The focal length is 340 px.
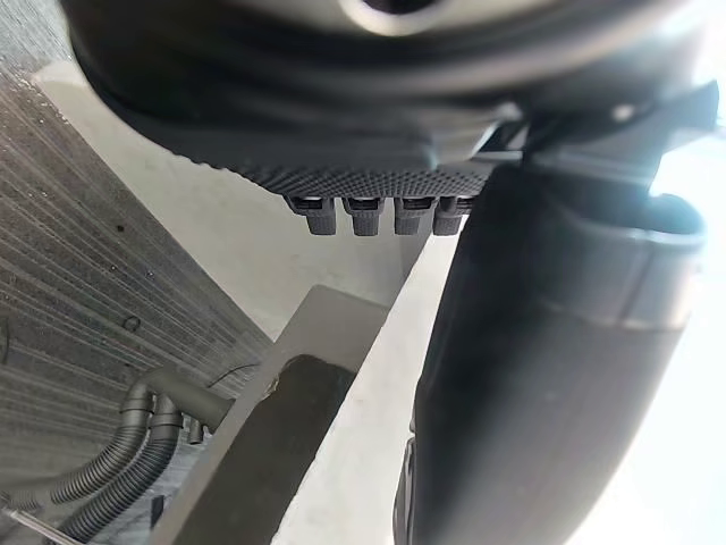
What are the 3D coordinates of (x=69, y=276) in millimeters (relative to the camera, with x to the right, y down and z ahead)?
(-660, -27, 712)

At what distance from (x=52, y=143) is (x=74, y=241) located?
0.191 metres

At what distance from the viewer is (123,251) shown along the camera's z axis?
0.797m

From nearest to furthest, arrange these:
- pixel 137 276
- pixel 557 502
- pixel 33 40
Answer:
1. pixel 557 502
2. pixel 33 40
3. pixel 137 276

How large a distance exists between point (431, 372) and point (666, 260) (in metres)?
0.042

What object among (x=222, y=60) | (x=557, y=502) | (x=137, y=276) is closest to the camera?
(x=222, y=60)

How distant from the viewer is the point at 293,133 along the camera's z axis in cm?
5.1

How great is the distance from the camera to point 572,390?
5.4cm

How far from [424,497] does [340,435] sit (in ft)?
0.468

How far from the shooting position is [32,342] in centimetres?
68.1

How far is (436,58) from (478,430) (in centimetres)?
5.8

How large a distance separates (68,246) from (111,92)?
892mm

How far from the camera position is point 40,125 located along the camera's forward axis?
1.983 feet

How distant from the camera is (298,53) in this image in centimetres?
4.0

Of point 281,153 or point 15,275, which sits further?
point 15,275

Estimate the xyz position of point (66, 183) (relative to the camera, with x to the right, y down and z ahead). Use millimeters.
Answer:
(-622, -209, 662)

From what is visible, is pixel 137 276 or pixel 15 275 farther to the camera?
pixel 137 276

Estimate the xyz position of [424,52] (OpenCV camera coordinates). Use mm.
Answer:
(5, -28, 40)

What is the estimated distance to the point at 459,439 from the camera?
0.208ft

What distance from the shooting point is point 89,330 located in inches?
30.52

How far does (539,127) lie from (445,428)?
0.053 metres

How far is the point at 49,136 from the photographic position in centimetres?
61.9

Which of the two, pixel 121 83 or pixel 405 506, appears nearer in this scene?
pixel 121 83
